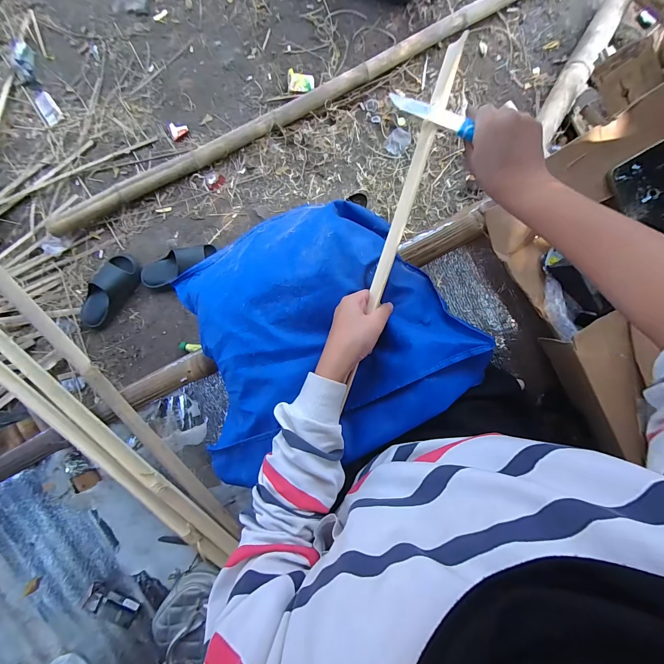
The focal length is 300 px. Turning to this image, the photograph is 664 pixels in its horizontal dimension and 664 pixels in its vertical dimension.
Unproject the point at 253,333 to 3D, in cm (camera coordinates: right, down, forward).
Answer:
(-11.1, 0.3, 42.3)

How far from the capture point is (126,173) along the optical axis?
3.645 ft

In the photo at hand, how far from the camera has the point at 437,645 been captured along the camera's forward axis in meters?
0.157

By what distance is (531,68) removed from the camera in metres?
1.037

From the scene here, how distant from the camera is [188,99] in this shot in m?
1.102

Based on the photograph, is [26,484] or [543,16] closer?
[26,484]

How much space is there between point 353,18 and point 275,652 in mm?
1571

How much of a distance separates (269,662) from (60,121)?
1687 millimetres

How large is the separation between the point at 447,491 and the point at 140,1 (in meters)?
1.733

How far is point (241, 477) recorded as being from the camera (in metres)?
0.436

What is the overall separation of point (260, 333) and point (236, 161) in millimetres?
943

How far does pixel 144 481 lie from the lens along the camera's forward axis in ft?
1.789

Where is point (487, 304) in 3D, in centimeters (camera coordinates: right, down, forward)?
(25.2, -4.5, 49.9)

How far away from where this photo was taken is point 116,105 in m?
1.120

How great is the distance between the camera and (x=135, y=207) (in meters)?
1.097

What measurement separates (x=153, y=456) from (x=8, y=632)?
538mm

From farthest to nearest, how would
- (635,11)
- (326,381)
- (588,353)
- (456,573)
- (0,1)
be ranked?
(0,1) > (635,11) > (588,353) > (326,381) > (456,573)

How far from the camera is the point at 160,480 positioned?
53.3cm

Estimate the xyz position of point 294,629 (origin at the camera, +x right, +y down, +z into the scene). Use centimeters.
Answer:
(-2.7, 21.0, 21.2)

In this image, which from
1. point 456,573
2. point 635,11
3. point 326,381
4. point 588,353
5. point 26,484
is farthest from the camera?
point 635,11

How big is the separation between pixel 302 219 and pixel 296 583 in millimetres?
429

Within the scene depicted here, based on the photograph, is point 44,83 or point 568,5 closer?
point 568,5

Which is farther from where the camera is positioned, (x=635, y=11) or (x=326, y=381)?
(x=635, y=11)
